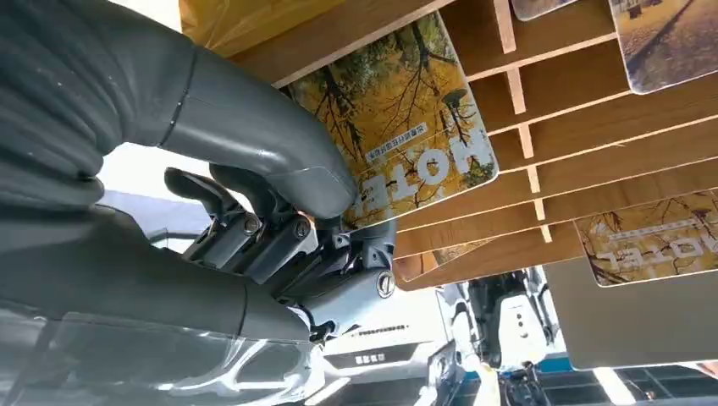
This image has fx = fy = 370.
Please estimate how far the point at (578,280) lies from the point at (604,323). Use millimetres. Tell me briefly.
The real-world distance between the point at (578,280) and the point at (604,323) is approximately 40 mm.

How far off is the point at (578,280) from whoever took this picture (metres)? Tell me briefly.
Along the camera's viewing axis, the point at (578,280) is 0.331 m out.

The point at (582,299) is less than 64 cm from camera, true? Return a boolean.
true

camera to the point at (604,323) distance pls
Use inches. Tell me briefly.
In camera coordinates, the point at (604,323) has a depth of 12.1 in.

